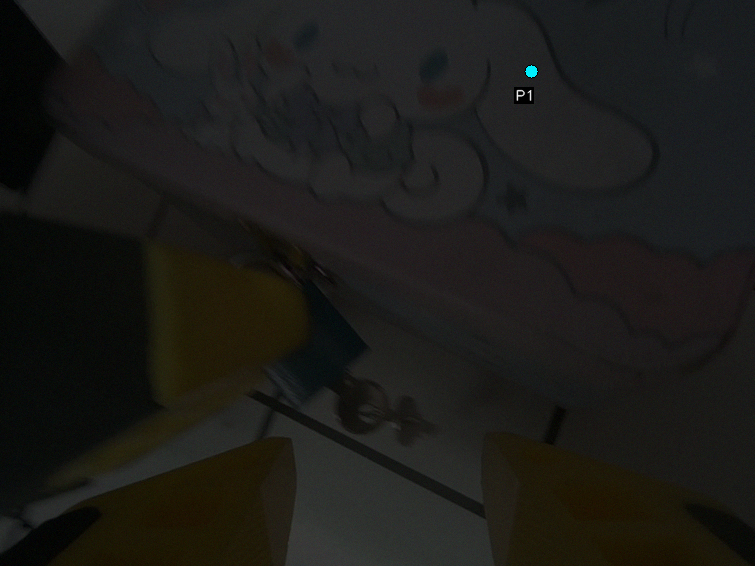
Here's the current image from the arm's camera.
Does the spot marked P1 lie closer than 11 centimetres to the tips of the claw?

Yes.

